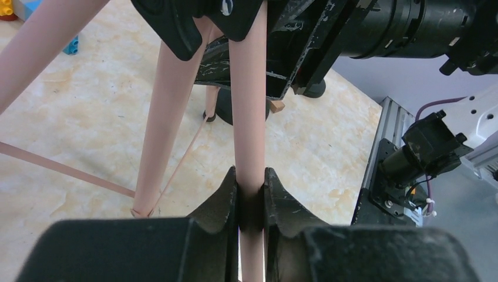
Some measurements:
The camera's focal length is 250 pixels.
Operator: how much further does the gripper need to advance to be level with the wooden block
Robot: 10.7 inches
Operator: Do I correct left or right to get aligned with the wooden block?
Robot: Right
